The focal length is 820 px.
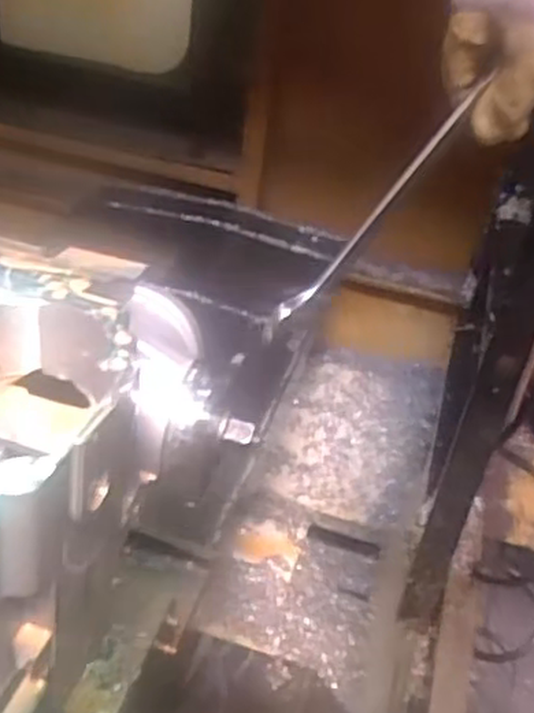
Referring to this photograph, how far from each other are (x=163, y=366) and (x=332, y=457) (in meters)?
1.298

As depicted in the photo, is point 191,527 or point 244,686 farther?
point 244,686

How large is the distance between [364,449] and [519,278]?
3.704 feet

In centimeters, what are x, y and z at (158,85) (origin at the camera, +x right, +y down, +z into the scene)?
(-22.3, -55.5, 167.3)

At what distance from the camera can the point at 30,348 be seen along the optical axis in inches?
19.51

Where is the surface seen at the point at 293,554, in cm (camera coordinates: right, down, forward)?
(5.2, 39.4, 163.6)

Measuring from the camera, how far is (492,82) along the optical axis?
483 millimetres

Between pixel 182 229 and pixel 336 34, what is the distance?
49.6cm

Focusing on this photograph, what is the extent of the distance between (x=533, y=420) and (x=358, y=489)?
75.7cm

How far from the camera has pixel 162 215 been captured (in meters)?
1.636

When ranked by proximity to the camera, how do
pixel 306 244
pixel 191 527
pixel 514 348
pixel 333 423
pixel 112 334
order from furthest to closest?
pixel 333 423, pixel 306 244, pixel 191 527, pixel 514 348, pixel 112 334

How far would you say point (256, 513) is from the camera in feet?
5.500

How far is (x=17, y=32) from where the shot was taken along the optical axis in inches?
79.43

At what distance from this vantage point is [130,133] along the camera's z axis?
1753mm

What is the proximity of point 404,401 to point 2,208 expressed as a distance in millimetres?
998

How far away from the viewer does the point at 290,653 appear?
4.586 ft

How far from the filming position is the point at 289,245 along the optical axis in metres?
1.636

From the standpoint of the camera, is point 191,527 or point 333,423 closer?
point 191,527

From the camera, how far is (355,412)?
1.867m

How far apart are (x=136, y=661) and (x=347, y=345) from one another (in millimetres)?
1261

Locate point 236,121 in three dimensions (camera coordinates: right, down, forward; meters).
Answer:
(-0.067, -0.510, 1.771)

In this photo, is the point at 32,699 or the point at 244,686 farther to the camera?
the point at 244,686

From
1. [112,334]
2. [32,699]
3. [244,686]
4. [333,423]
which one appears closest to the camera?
[32,699]
